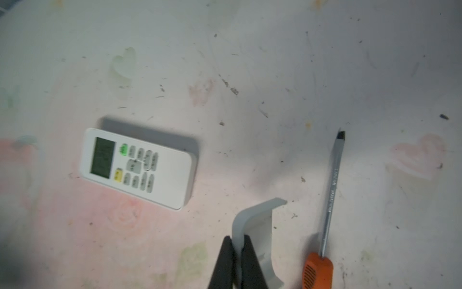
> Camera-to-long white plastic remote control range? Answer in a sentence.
From the viewpoint of this photo, the long white plastic remote control is 16.2 cm away.
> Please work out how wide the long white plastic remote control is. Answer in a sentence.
From the image, the width of the long white plastic remote control is estimated at 5.4 cm.
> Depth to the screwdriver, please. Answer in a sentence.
The estimated depth of the screwdriver from the camera is 12.8 cm.
